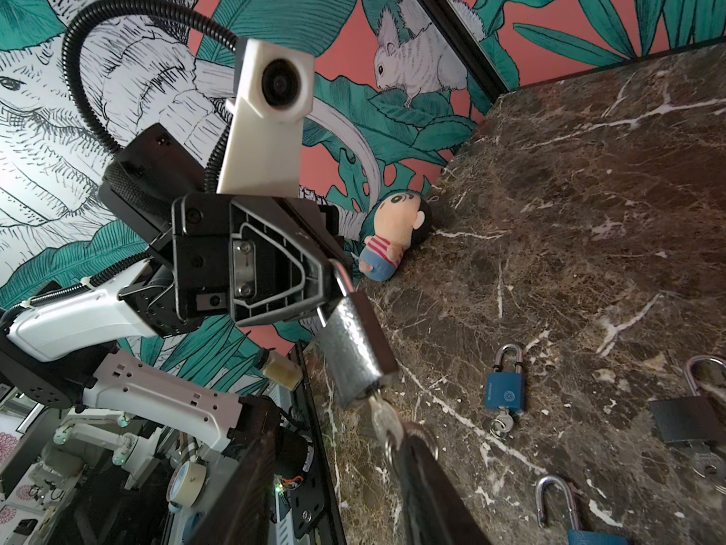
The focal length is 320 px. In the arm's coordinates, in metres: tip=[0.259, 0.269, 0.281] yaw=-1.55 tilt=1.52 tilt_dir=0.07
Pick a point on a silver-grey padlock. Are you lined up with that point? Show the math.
Silver-grey padlock: at (356, 350)
Going straight down, the gripper lands: below the image
Error right in the image: about 0.016 m
Error up in the image: about 0.024 m
Image right, in the arm's axes = (cos(yaw), sin(yaw)) = (cos(-1.55), sin(-1.55)) = (0.021, -1.000)
Image up, in the arm's axes = (-sin(yaw), cos(yaw)) = (1.000, 0.021)
Move = error right * image right + error up * image up = 0.016 * (0.021, -1.000) + 0.024 * (1.000, 0.021) = (0.024, -0.015) m
New position = tip + move = (0.259, 0.269) + (0.024, -0.015) = (0.283, 0.254) m
Length of the move = sqrt(0.024^2 + (-0.015)^2) = 0.028 m
Lined up (within 0.02 m)? 0.028 >= 0.02, so no
